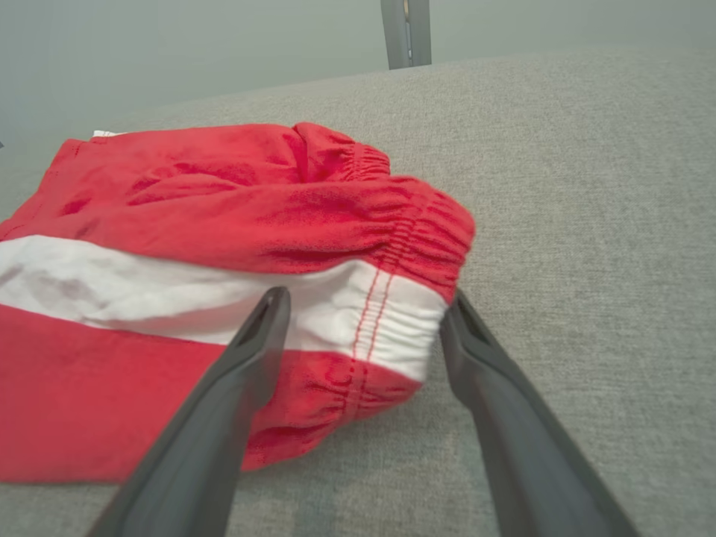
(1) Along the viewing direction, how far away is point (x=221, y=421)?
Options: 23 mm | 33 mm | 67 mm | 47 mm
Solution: 67 mm
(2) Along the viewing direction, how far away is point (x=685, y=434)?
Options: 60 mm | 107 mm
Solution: 107 mm
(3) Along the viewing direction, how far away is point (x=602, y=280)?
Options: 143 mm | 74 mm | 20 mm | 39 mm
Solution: 143 mm
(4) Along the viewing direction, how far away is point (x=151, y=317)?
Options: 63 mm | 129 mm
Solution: 129 mm
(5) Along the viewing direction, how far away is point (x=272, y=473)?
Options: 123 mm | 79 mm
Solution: 123 mm
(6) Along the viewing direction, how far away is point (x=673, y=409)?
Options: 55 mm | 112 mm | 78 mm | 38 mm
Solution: 112 mm
